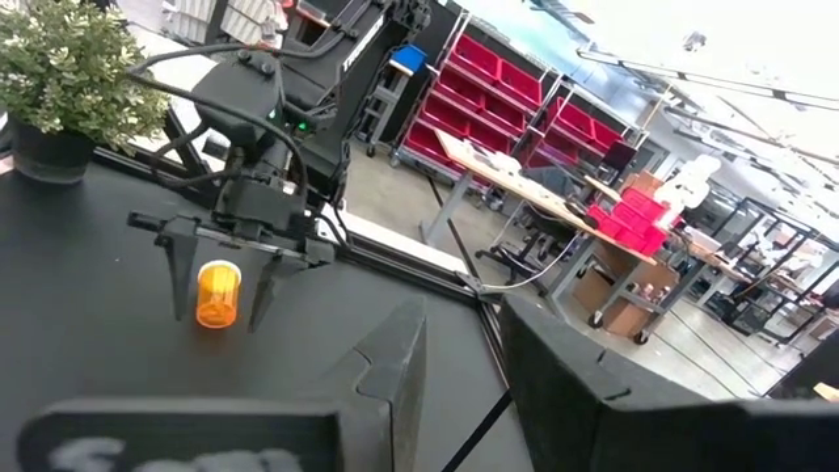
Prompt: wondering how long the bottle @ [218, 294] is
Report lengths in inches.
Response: 2.9 inches

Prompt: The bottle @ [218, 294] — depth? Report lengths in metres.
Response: 0.441 metres

